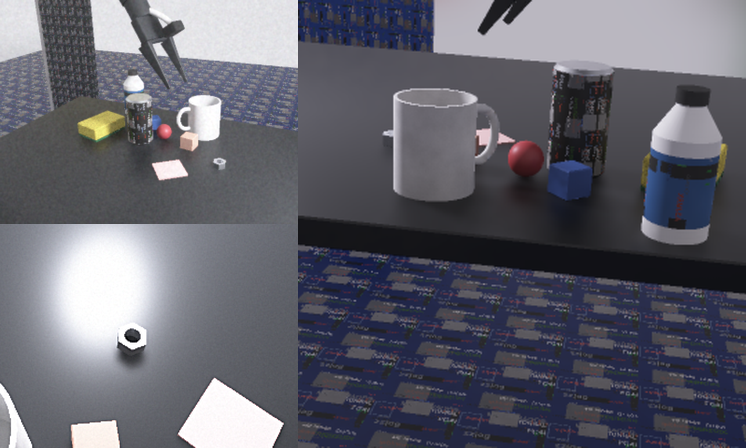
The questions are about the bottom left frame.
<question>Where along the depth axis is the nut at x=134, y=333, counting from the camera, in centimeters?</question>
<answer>It's about 32.0 cm away.</answer>
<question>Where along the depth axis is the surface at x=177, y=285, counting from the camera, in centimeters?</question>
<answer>It's about 37.0 cm away.</answer>
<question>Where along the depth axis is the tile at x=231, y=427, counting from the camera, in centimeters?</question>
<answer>It's about 29.6 cm away.</answer>
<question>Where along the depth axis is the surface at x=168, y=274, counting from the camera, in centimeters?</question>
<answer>It's about 37.7 cm away.</answer>
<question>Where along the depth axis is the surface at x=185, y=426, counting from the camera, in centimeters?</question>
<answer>It's about 28.7 cm away.</answer>
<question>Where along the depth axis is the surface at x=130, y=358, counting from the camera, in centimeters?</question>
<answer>It's about 31.2 cm away.</answer>
